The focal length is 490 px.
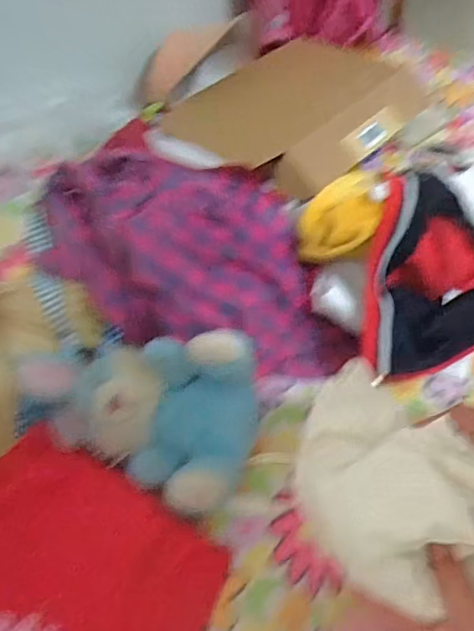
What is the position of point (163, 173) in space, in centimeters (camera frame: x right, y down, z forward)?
(-9.2, -17.8, 60.8)

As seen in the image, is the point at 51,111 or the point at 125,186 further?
the point at 51,111

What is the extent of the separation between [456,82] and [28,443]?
1.06 m

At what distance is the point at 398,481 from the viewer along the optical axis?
1.088ft

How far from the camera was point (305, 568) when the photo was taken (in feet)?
1.76

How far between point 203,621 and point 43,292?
446 mm

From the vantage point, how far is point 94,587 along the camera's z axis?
0.52 meters

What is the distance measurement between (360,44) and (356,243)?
0.78 m

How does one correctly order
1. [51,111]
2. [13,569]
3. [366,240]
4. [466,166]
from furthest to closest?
[51,111] → [466,166] → [366,240] → [13,569]

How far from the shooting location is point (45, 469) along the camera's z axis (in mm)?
554

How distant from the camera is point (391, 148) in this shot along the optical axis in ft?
2.95

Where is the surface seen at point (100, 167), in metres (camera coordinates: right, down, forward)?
(-0.182, -0.197, 0.647)

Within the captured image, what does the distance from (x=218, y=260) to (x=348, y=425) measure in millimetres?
256

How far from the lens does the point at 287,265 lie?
63.7cm

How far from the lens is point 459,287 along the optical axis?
2.129 ft

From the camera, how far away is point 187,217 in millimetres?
575

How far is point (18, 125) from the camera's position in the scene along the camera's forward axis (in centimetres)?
97.9

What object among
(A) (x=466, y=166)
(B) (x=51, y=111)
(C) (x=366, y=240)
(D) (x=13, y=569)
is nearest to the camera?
(D) (x=13, y=569)

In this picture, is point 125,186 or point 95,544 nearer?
point 95,544

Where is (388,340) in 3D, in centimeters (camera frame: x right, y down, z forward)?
(19.1, 3.1, 61.4)

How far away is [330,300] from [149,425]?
0.27 metres

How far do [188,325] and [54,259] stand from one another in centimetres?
22.2

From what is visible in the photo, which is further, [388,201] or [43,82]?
[43,82]
